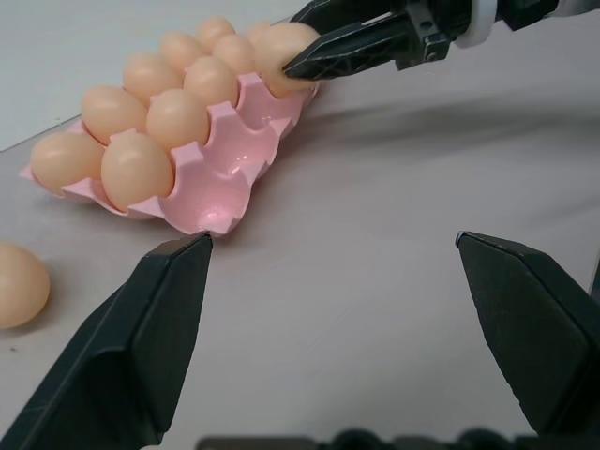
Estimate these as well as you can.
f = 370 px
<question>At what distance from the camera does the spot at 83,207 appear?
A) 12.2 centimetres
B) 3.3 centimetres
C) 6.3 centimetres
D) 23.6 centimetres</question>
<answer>D) 23.6 centimetres</answer>
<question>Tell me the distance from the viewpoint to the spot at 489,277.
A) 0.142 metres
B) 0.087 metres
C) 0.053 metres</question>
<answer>B) 0.087 metres</answer>
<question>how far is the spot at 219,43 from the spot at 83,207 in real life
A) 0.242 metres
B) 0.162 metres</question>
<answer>B) 0.162 metres</answer>
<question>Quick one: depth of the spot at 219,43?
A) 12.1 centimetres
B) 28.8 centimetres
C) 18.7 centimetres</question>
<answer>B) 28.8 centimetres</answer>
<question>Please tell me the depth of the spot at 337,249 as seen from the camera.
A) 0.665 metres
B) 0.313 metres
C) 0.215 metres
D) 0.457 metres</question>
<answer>C) 0.215 metres</answer>
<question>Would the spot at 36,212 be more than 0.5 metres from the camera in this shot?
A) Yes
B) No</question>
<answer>B) No</answer>
